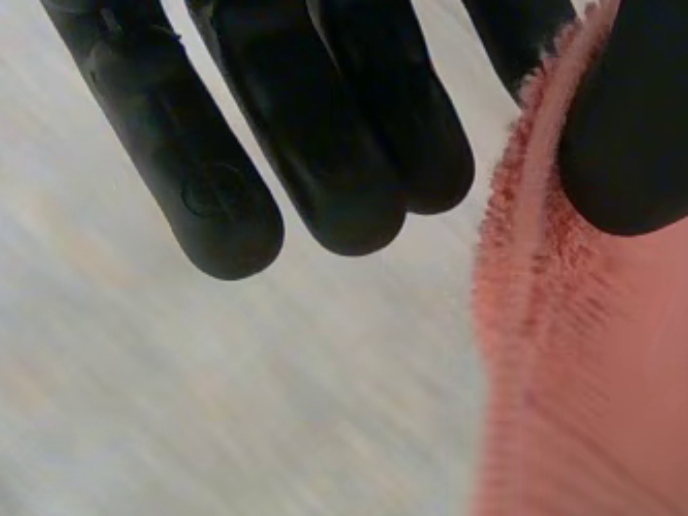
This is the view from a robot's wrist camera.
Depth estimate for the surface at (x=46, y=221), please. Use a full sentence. Along the camera's viewing axis, the surface at (x=46, y=221) is 0.561m out.
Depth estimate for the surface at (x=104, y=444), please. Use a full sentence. Along the camera's viewing axis, the surface at (x=104, y=444) is 0.554m out.
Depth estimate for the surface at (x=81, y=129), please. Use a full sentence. Along the camera's viewing axis, the surface at (x=81, y=129) is 0.563m out.
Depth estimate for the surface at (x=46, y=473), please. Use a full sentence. Along the camera's viewing axis, the surface at (x=46, y=473) is 0.554m out.
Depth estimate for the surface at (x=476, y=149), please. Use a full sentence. Along the camera's viewing axis, the surface at (x=476, y=149) is 0.563m out.
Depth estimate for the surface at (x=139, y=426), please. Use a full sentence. Along the camera's viewing axis, the surface at (x=139, y=426) is 0.554m out.
